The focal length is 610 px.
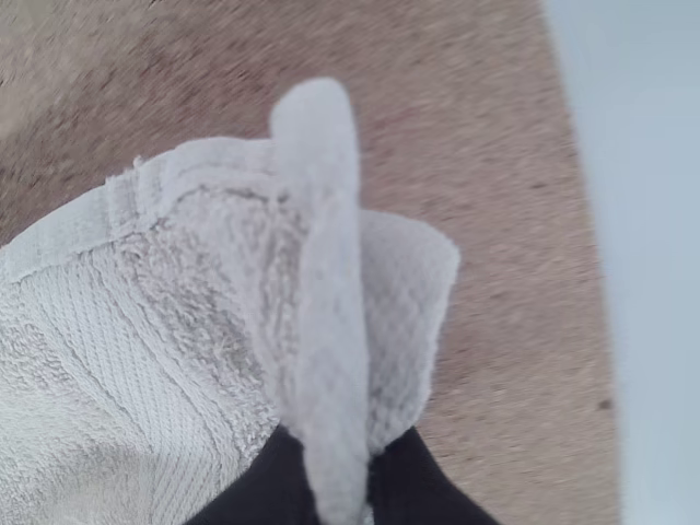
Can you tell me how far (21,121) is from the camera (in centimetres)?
12.0

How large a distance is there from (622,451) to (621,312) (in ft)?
0.122

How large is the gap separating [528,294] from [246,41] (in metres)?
0.078

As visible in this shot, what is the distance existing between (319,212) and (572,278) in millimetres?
58

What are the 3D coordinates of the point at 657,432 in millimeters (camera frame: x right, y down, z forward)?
(75, 39, 128)

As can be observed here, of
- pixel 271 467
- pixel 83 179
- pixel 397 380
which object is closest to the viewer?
pixel 271 467

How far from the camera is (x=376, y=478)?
0.212ft

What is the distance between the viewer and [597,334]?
12.2 centimetres

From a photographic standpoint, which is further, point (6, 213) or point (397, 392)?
point (6, 213)

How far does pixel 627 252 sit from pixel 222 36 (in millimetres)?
96

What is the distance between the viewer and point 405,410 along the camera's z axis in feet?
0.324

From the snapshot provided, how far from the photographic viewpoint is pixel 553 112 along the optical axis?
111 mm

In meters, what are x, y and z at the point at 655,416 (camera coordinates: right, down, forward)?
(0.073, 0.034, 0.127)

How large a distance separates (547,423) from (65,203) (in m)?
0.123

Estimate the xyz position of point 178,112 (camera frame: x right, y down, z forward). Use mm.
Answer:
(-37, -34, 117)

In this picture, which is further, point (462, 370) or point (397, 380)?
point (462, 370)

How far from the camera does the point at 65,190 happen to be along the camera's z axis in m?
0.123

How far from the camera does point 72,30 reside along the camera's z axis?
4.44 inches

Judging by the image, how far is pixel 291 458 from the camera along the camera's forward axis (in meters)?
0.068

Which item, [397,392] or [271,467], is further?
[397,392]

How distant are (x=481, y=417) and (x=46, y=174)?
116 millimetres

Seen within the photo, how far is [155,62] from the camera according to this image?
0.374 feet

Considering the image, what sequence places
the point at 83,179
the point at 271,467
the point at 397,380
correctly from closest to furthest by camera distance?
1. the point at 271,467
2. the point at 397,380
3. the point at 83,179
